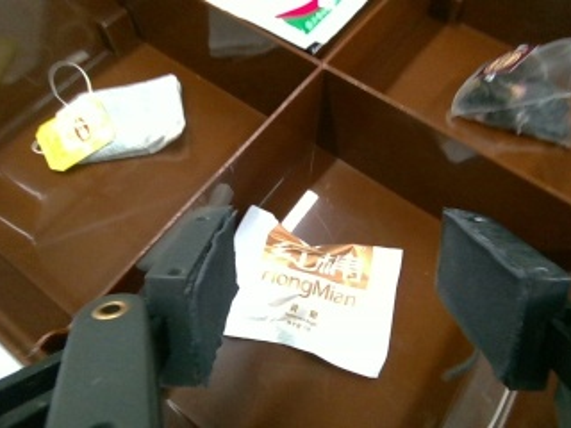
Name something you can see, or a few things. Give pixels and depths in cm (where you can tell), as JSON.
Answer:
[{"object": "white sachet", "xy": [318, 298], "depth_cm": 14.4}, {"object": "printed packet", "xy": [300, 15]}]

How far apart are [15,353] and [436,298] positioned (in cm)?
13.6

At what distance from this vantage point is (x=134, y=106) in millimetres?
182

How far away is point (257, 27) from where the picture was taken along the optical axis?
0.15 m

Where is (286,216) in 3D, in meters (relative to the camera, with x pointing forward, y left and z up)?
(0.167, -0.001, -0.001)

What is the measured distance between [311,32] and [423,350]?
0.16 m

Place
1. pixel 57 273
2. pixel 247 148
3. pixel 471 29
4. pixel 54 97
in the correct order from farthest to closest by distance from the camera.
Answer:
pixel 471 29 → pixel 54 97 → pixel 57 273 → pixel 247 148

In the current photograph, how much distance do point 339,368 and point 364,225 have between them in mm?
59

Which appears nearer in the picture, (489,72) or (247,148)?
(247,148)

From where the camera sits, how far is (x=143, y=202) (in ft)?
0.56

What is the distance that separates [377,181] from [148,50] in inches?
5.50

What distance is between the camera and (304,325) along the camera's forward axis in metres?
0.14

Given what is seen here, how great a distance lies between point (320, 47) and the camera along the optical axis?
199 millimetres

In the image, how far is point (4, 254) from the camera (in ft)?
0.52

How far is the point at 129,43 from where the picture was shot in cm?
20.7

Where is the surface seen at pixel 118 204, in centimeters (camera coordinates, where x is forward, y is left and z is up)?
(17.0, 7.2, 0.4)

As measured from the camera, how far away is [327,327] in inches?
5.55

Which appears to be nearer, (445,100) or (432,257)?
(432,257)
